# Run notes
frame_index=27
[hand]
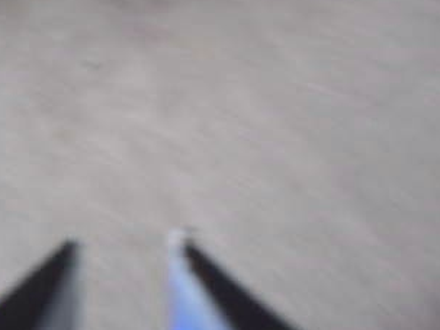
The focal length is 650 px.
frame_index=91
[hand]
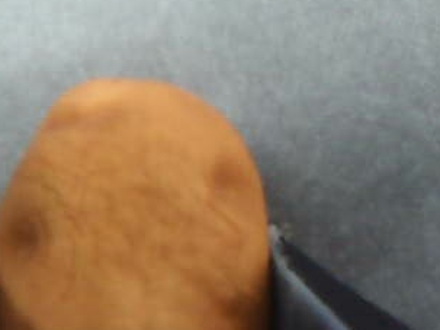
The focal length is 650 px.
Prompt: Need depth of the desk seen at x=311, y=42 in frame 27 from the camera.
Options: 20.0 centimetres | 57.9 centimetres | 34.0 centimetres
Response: 34.0 centimetres

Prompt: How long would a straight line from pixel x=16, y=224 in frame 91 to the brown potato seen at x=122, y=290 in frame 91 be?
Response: 2.4 centimetres

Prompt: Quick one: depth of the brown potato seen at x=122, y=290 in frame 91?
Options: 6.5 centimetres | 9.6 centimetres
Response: 9.6 centimetres

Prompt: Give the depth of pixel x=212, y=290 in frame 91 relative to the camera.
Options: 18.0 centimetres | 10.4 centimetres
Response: 10.4 centimetres

